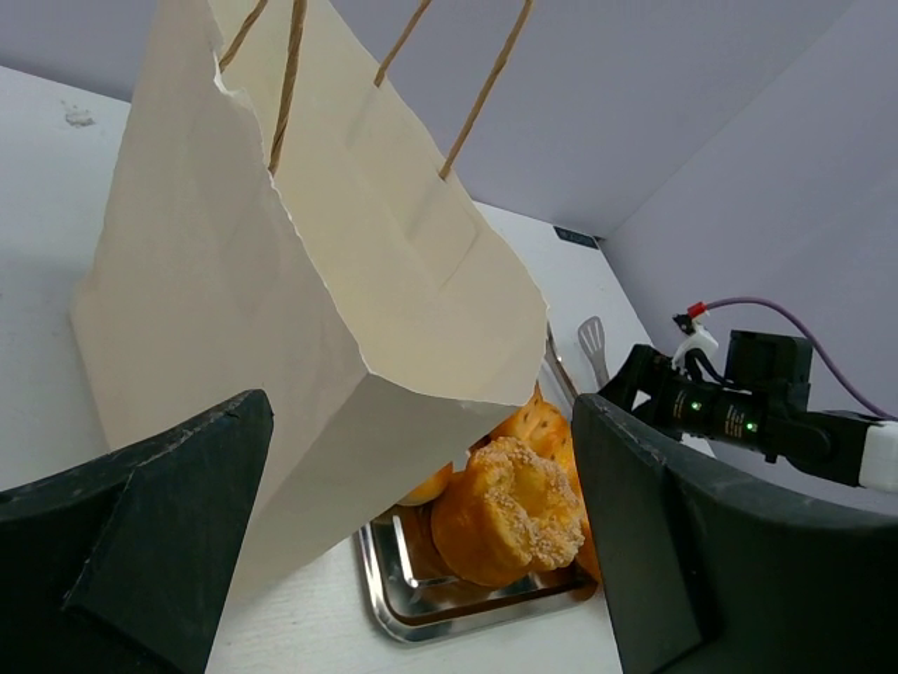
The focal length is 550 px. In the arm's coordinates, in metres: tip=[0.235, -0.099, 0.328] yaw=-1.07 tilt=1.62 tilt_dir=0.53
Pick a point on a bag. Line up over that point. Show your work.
Bag: pixel (347, 287)
Spot straight below the gripper: (175, 655)
Offset right in the picture ≈ 0.007 m
Offset up in the picture ≈ 0.155 m
Picture right, in the arm's axes = (cos(yaw), sin(yaw)) = (cos(-1.07), sin(-1.07)) = (0.480, -0.877)
Picture up, in the arm's axes = (-sin(yaw), cos(yaw)) = (0.877, 0.480)
Move = offset right × picture right + offset up × picture up = 0.007 × (0.480, -0.877) + 0.155 × (0.877, 0.480) = (0.139, 0.068) m
Goal = tip + move = (0.235, -0.099) + (0.139, 0.068) = (0.374, -0.031) m
Length of the move = √(0.139² + 0.068²) = 0.155 m
Already lined up (within 0.02 m)? 0.155 ≥ 0.02, so no
